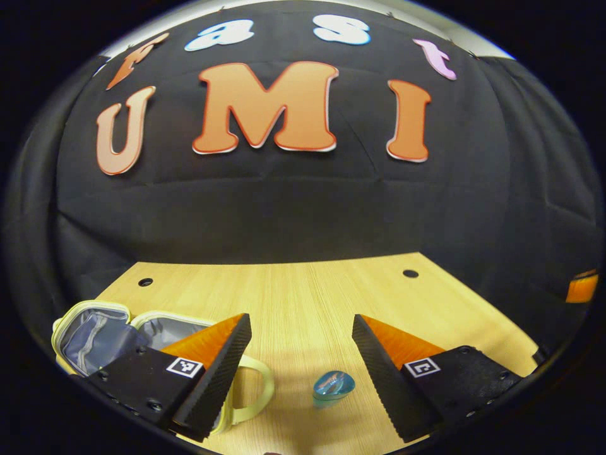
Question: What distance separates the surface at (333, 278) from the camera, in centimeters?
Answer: 59.4 cm from the camera.

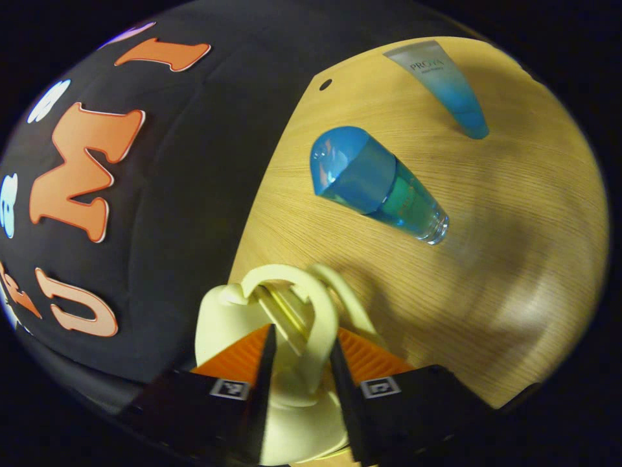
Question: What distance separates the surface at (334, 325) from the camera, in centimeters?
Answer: 11.7 cm from the camera.

